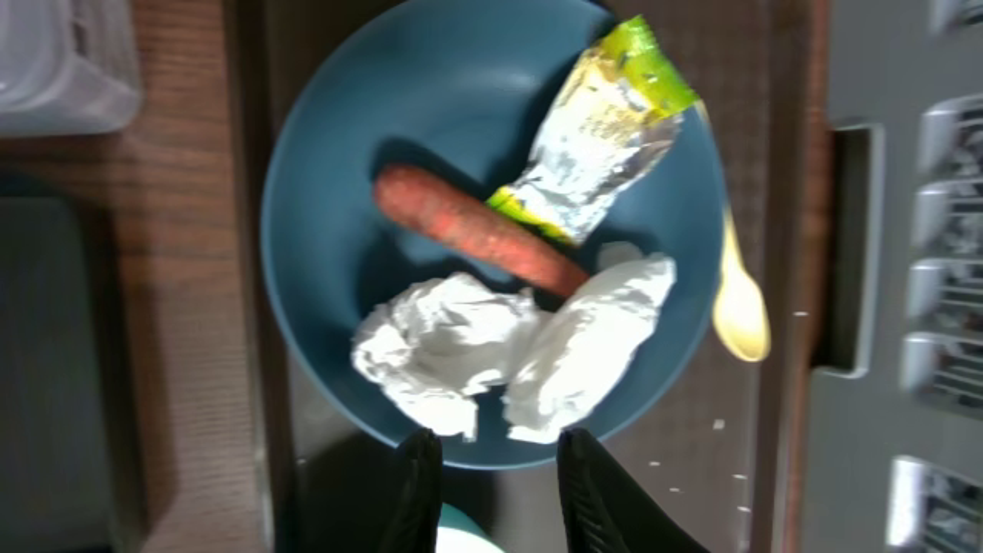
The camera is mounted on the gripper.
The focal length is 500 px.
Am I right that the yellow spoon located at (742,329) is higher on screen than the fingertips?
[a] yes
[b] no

[a]

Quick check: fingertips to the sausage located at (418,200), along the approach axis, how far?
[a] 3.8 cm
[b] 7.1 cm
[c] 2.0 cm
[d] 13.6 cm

[d]

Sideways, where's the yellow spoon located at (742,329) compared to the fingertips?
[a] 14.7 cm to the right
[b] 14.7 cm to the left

[a]

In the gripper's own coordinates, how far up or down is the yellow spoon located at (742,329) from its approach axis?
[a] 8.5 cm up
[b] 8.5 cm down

[b]

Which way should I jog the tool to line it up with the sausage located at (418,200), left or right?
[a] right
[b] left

[b]

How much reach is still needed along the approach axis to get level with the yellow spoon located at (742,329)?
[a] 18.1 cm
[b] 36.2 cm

[a]

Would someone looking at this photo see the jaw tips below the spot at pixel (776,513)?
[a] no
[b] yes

[a]

